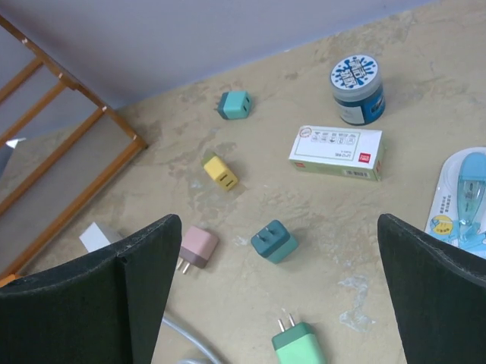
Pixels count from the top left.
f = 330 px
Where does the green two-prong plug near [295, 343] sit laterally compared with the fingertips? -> 0.015 metres right to line up with the green two-prong plug near [295, 343].
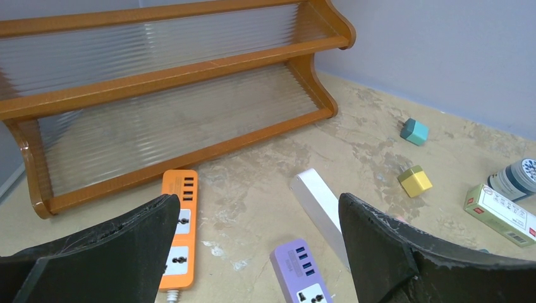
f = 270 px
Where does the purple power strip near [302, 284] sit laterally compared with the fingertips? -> 0.047 metres right to line up with the purple power strip near [302, 284].
